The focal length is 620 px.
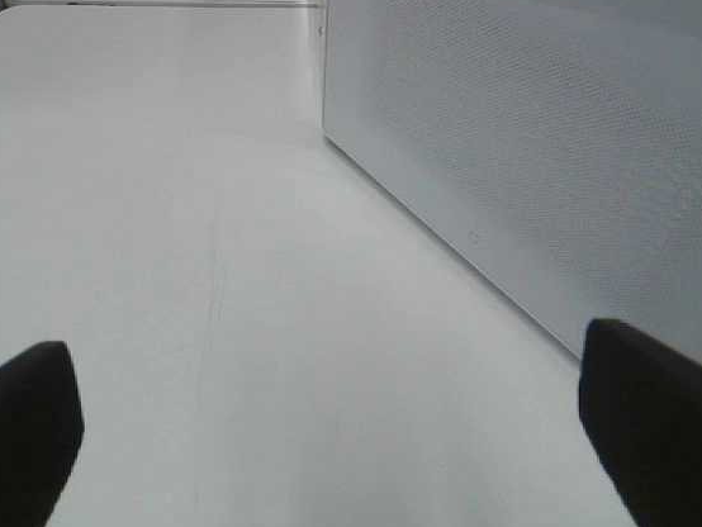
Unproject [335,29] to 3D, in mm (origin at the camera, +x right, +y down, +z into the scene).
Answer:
(-12, -176, 461)

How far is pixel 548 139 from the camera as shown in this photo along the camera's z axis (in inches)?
13.91

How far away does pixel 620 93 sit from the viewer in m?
0.304

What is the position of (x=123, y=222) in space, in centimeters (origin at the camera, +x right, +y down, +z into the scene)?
(-17.7, -3.2, 48.4)

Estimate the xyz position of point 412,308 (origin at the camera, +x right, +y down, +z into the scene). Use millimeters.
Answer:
(44, 32, 448)

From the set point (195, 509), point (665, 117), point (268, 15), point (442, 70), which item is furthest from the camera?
point (268, 15)

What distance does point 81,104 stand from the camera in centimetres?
57.2

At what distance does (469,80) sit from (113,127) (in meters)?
0.336

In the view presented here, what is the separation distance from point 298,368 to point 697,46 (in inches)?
11.16

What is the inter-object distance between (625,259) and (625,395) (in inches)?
10.41

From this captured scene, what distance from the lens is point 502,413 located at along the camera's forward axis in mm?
403

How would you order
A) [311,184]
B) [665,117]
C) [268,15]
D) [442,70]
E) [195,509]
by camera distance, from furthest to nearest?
[268,15] → [311,184] → [442,70] → [195,509] → [665,117]

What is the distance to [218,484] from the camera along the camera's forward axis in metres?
0.365

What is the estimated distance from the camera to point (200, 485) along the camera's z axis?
1.195 ft

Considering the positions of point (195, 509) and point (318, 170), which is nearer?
point (195, 509)

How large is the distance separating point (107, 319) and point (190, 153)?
0.174 metres

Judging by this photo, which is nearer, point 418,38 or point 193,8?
point 418,38

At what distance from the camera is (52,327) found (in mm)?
423

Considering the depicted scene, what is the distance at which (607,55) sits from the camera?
0.985 ft

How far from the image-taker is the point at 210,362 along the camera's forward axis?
413 millimetres

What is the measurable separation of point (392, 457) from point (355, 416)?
0.109 feet

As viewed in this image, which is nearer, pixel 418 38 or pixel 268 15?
pixel 418 38

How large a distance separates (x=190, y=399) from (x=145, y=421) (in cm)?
2.9
